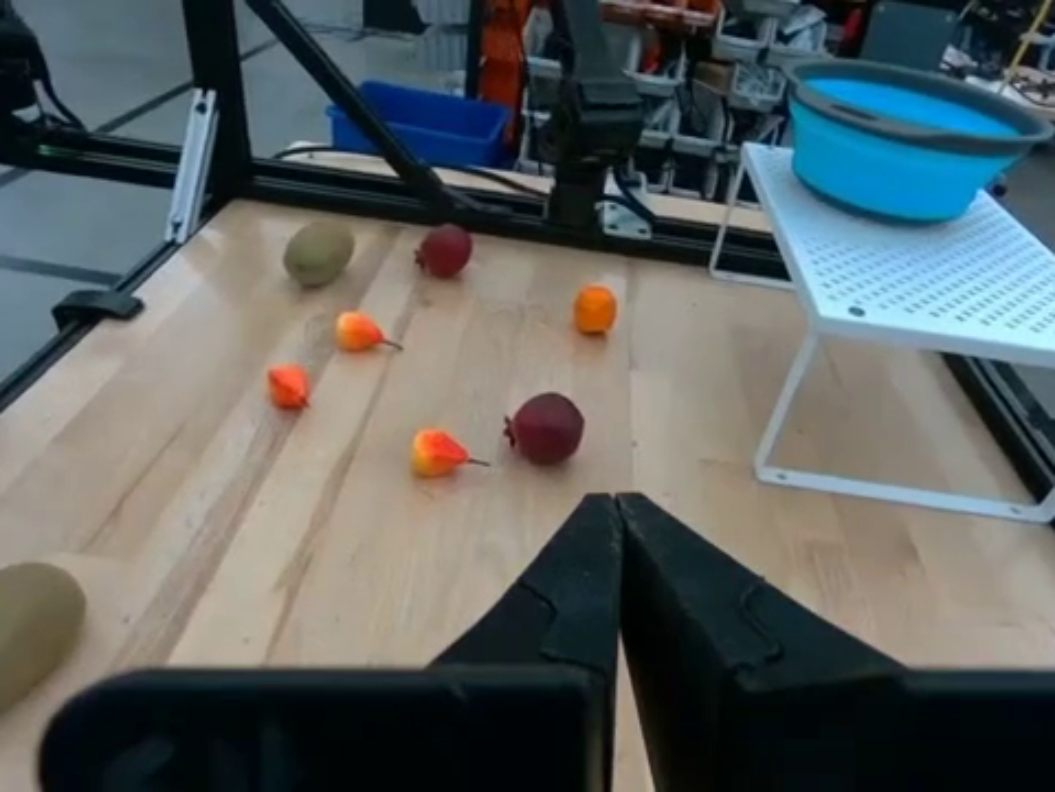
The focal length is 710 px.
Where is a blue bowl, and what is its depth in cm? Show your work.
Location: (906, 139)
Edge pixels: (795, 122), (1008, 165)
Apparent size = √((1008 − 795)² + (165 − 122)²) = 217 px
True size ≈ 14.8 cm
Distance = focal length × true size ÷ apparent size = 710 × 14.8 ÷ 217 = 48.4 cm
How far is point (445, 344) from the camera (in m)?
0.581
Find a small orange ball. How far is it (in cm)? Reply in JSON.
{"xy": [594, 306], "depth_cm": 60.6}
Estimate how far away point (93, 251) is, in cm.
216.5
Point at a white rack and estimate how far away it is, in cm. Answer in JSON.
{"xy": [957, 287], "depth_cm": 46.8}
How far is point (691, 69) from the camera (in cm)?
215.5
